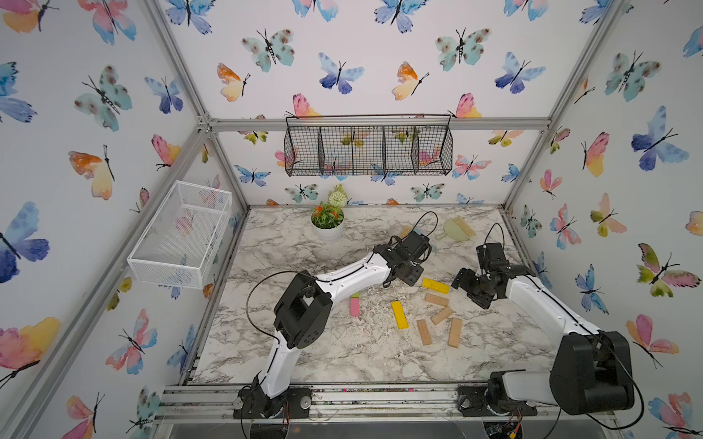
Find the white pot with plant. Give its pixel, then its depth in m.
(327, 217), 0.976 m
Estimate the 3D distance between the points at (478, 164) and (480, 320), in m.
0.604
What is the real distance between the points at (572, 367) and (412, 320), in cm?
51.3
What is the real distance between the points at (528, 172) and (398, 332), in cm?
81.0
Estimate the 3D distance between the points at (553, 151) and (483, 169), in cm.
23.9
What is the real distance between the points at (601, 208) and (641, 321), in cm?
30.3
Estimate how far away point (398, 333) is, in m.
0.881
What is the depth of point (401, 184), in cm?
119.0
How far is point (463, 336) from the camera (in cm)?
87.7
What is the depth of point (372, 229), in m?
1.159
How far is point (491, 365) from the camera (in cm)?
82.1
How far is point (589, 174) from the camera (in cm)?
81.2
